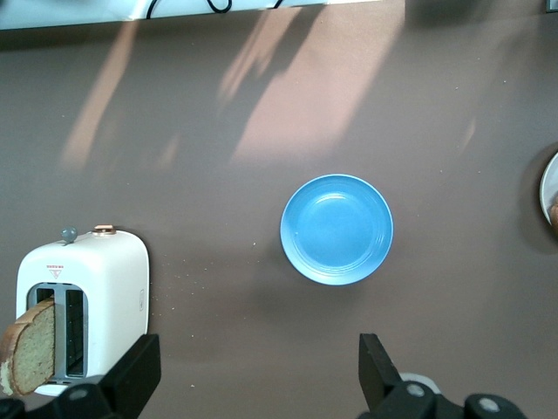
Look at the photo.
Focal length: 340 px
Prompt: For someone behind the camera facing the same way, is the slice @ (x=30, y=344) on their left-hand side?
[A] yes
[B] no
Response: [A]

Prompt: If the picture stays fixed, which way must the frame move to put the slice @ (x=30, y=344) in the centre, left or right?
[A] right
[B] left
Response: [B]

